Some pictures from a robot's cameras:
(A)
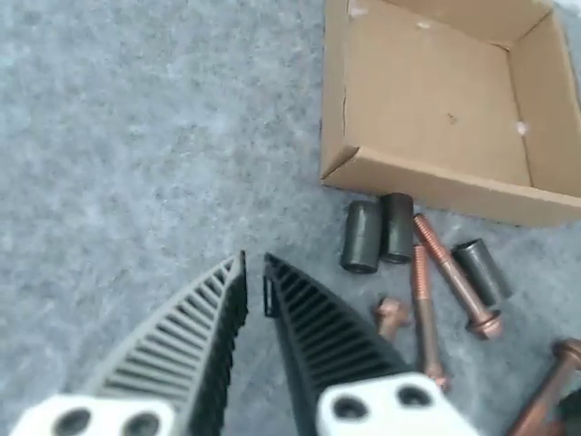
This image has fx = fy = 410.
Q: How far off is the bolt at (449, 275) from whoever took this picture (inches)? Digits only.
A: 8.8
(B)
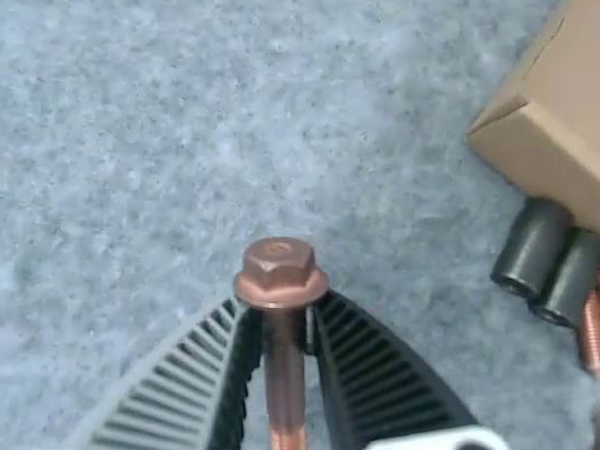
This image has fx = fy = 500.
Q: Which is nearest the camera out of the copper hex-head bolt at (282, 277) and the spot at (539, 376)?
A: copper hex-head bolt at (282, 277)
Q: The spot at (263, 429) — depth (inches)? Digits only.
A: 6.6
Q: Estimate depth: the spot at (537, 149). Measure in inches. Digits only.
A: 6.4
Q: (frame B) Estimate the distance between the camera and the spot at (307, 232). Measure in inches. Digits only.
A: 7.1
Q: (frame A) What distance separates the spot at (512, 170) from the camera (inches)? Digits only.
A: 10.6
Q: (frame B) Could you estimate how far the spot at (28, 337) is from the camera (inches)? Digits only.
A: 6.4
